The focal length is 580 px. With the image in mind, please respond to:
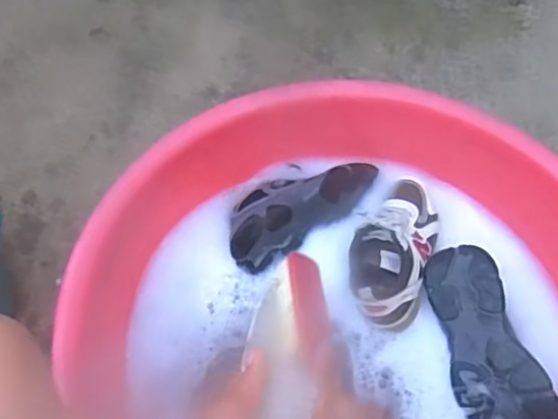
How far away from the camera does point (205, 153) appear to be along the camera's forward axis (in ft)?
2.638

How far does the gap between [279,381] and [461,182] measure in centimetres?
51.7

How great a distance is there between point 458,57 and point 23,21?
919 millimetres

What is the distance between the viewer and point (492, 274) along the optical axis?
0.766 meters

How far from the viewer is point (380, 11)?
1224 mm

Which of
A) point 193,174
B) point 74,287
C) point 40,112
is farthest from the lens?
point 40,112

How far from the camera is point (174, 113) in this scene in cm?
108.3

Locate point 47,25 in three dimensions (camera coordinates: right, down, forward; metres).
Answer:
(-0.495, -0.392, 1.228)

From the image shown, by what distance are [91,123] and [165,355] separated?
1.699 ft

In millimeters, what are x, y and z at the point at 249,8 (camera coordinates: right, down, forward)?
(-65, -444, 1272)

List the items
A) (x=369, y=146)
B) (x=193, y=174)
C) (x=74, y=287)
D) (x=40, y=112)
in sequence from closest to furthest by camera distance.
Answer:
(x=74, y=287), (x=193, y=174), (x=369, y=146), (x=40, y=112)

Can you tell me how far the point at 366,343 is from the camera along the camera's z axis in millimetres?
767

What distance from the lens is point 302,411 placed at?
17.93 inches

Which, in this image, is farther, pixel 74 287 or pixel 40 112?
pixel 40 112

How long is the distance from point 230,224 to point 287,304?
35.2cm

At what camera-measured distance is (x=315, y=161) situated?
91.3 centimetres

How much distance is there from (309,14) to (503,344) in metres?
0.812

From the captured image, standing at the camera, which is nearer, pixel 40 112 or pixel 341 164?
pixel 341 164

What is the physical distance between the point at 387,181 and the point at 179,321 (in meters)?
0.389

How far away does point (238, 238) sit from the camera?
0.786 metres

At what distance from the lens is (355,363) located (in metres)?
0.752

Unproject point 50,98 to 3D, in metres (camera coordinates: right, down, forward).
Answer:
(-0.440, -0.214, 1.107)
